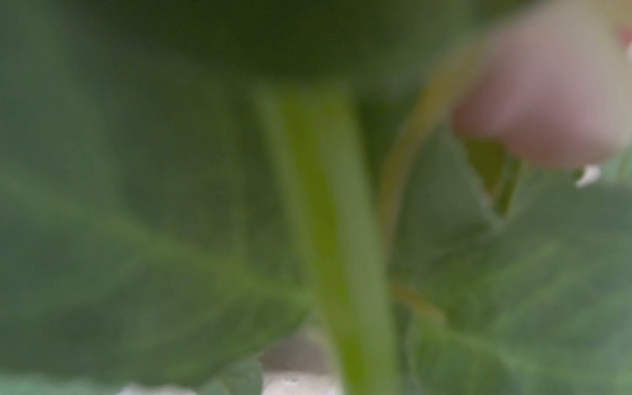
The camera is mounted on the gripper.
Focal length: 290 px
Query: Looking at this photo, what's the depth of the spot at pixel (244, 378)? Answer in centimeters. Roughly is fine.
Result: 9 cm
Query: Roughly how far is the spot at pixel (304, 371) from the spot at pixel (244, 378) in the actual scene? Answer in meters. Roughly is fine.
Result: 0.02 m
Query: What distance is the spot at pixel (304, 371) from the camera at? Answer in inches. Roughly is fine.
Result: 4 in
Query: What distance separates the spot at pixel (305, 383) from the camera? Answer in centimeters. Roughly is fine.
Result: 10 cm
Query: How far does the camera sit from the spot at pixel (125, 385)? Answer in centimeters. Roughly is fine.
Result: 7 cm
